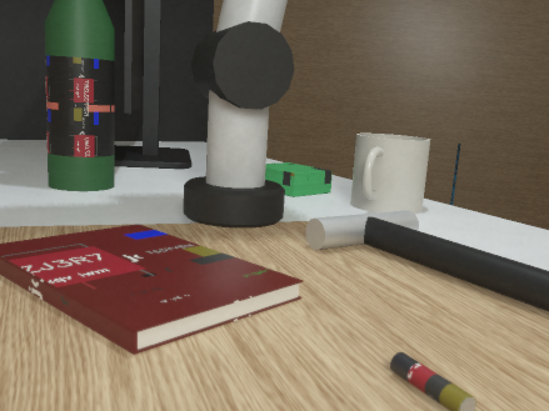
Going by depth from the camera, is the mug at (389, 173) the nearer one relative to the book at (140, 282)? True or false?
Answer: false
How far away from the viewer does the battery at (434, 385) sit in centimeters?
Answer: 24.5
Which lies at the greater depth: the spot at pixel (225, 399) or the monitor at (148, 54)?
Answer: monitor at (148, 54)
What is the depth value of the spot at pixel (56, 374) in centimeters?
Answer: 25.3
